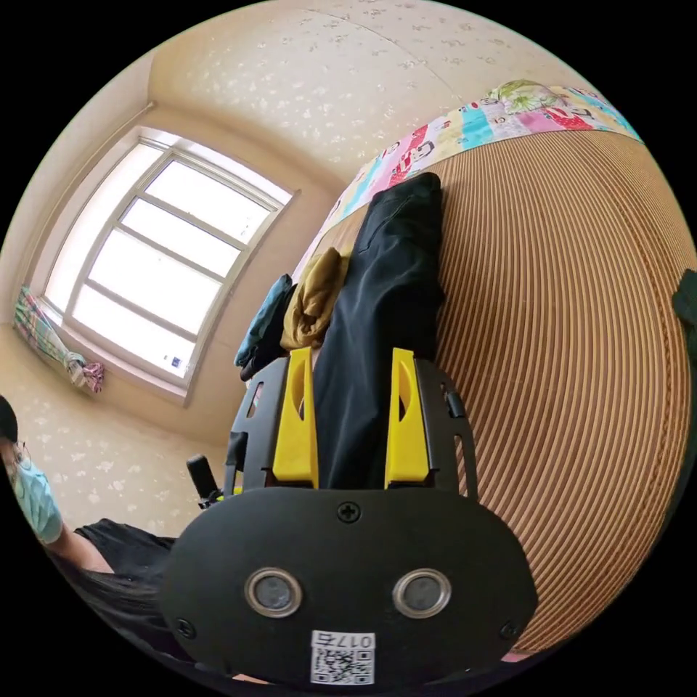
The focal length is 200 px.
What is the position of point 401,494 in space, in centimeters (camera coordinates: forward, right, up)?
(4.7, 1.5, -3.8)

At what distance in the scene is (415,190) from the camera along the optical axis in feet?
0.940

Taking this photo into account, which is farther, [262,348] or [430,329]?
[262,348]

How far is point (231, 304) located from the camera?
3.796 feet

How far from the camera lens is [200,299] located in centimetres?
116.8

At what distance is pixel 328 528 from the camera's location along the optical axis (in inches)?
1.59

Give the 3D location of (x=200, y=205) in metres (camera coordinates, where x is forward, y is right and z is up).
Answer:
(1.013, -1.118, 1.144)

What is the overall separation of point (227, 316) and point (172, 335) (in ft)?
1.523

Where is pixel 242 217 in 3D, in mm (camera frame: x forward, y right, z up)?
(1219, -821, 1079)

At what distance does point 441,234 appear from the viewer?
0.263 metres

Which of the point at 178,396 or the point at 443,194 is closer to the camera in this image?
the point at 443,194

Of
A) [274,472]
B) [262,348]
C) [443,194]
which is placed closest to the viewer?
[274,472]

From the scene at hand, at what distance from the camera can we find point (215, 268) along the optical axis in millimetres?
1188

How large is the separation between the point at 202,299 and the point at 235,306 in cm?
31.0

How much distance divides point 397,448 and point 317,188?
1860 millimetres

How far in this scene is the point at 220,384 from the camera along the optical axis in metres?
1.185

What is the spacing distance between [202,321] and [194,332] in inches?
3.97

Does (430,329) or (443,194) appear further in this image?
(443,194)

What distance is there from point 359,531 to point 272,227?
62.60 inches

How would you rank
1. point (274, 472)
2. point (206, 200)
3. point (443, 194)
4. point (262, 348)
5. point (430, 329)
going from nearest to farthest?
point (274, 472)
point (430, 329)
point (443, 194)
point (262, 348)
point (206, 200)

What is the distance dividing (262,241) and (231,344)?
2.388 ft

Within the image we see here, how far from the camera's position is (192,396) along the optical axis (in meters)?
1.090

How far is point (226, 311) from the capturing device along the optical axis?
3.768 feet
